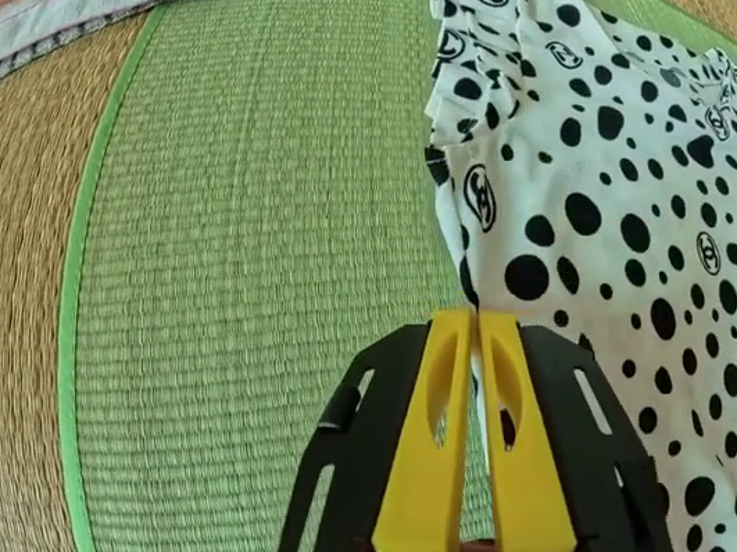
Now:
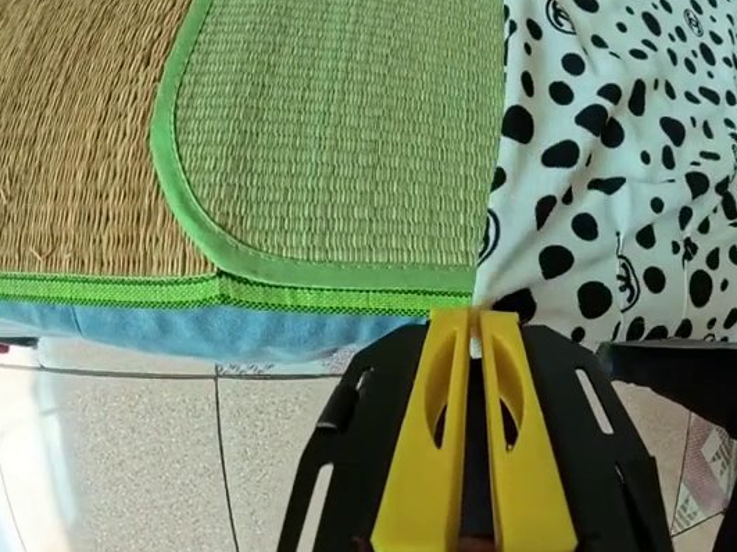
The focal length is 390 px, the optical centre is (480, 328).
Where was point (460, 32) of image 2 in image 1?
hidden
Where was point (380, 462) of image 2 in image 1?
on the gripper
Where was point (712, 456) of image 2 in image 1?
out of view
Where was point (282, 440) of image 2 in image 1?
out of view
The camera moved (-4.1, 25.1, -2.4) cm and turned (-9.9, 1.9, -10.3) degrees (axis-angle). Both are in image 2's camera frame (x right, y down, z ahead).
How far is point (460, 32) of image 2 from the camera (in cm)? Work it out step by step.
In image 1: hidden, so can't triangulate
Depth ≈ 19.7 cm
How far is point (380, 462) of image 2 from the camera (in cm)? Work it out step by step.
In image 1: it moves with the camera, so can't triangulate
Depth ≈ 7.5 cm
